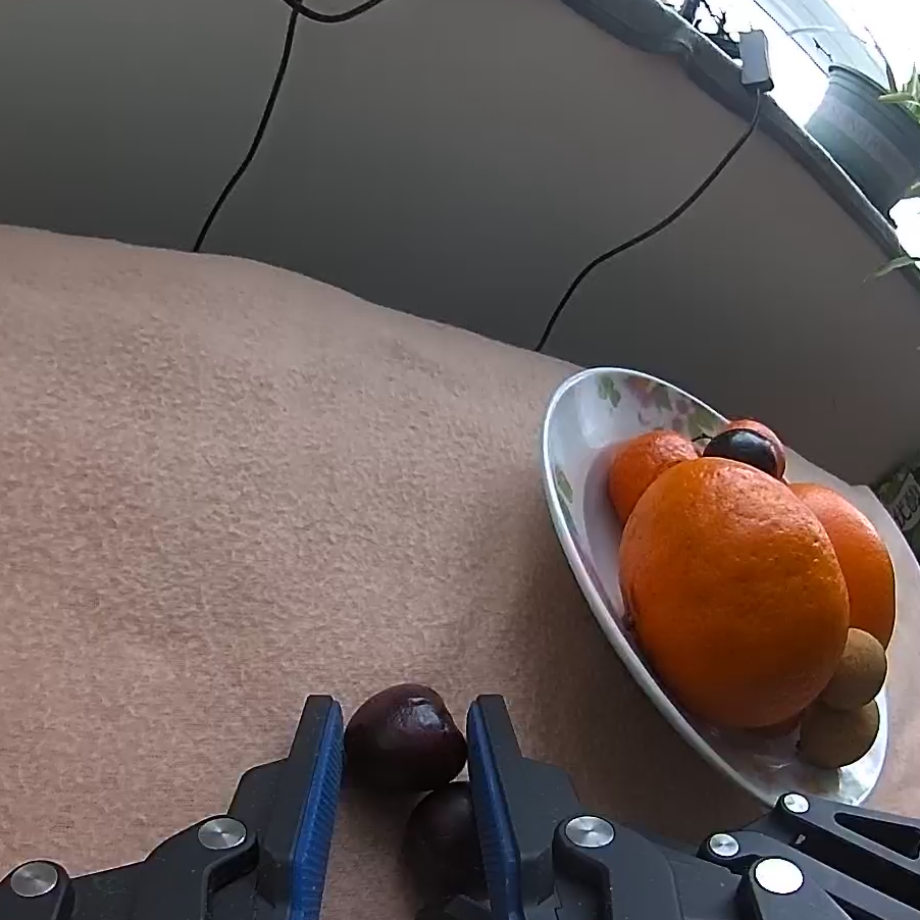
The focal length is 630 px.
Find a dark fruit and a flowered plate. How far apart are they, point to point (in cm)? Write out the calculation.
Dark fruit: at (403, 742), depth ≈ 12.0 cm
Flowered plate: at (601, 406), depth ≈ 21.2 cm
Gap across the image ≈ 11.4 cm
Depth gap = 21.2 - 12.0 = 9.2 cm
Distance = √(gap across the image² + depth gap²) = √(11.4² + 9.2²) = 14.6 cm
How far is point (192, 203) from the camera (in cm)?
30.0
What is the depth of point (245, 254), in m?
0.34
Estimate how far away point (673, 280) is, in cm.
40.7
